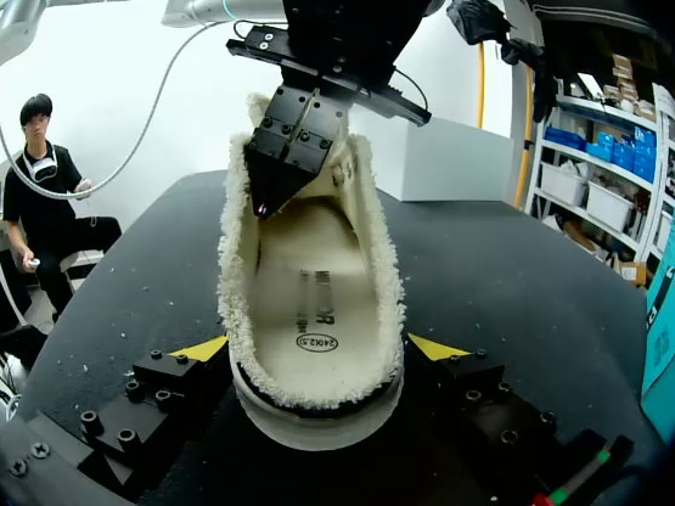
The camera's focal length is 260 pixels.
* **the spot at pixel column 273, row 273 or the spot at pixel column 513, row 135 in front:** The spot at pixel column 273, row 273
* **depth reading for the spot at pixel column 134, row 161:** 107 cm
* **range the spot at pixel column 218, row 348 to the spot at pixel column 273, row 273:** 7 cm
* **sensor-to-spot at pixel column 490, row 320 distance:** 16 cm
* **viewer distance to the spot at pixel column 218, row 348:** 9 cm
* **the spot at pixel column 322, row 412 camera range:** 7 cm
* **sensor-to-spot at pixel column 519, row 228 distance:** 34 cm
